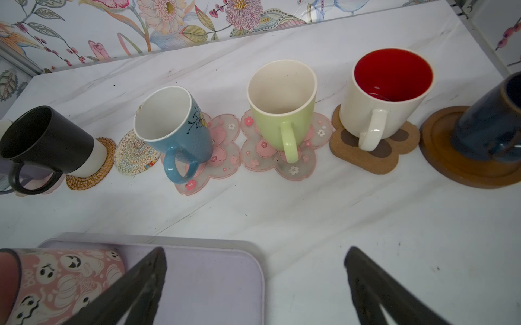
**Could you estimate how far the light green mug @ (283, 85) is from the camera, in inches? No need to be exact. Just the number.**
10

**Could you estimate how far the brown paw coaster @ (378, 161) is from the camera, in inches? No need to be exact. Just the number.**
10

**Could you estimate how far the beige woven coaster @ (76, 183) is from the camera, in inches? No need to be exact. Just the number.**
14

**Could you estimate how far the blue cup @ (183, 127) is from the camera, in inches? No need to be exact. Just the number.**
9

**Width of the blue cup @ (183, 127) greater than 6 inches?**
no

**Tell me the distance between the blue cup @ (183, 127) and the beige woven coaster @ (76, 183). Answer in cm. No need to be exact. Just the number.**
29

